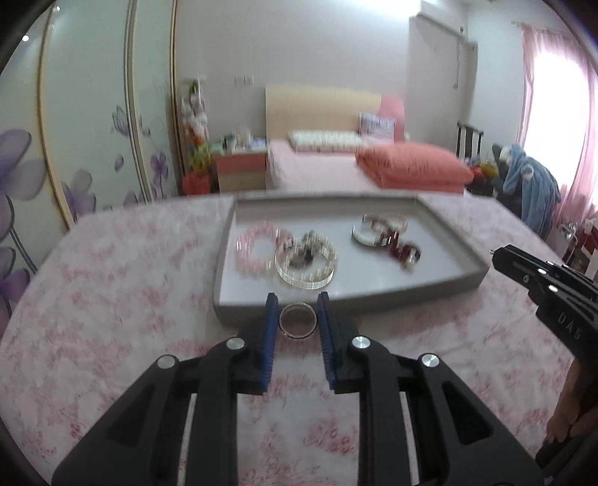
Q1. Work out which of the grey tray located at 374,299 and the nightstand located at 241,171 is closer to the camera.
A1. grey tray

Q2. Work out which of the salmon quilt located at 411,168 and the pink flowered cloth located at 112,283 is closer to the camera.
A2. pink flowered cloth

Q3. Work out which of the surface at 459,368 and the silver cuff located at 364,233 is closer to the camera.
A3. surface at 459,368

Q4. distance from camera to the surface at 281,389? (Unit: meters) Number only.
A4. 0.155

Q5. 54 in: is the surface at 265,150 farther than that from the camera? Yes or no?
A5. Yes.

